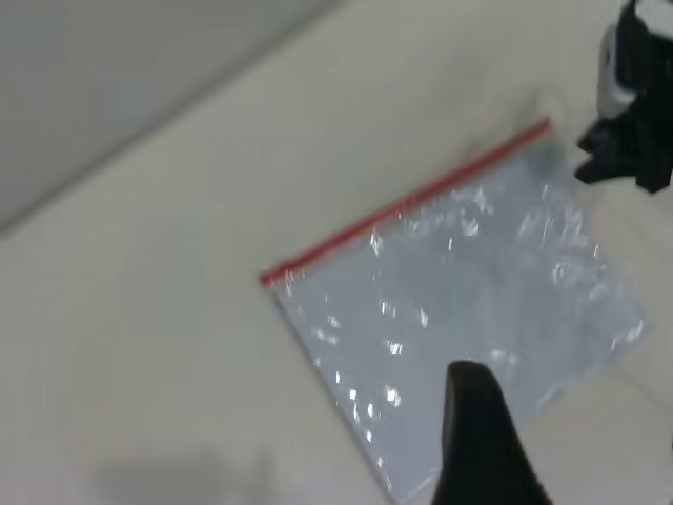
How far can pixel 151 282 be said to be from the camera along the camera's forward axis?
58.8 cm

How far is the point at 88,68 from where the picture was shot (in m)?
0.50

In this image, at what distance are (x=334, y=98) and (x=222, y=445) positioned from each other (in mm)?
350

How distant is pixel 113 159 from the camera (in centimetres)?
61.4

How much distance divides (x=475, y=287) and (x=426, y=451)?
0.526 feet

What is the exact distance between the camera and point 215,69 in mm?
606

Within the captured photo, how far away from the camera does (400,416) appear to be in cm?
58.7

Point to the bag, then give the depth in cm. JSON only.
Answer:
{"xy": [464, 306], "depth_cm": 62.6}

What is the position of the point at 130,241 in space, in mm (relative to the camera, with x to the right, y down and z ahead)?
(-196, -17, 596)

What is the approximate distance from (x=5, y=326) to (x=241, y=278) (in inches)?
7.96

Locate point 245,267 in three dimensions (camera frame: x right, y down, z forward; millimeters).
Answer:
(-92, 7, 604)

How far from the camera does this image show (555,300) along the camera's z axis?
2.007ft

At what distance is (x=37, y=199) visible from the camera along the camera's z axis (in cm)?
59.0

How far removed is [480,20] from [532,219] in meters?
0.22

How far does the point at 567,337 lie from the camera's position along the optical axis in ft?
1.99
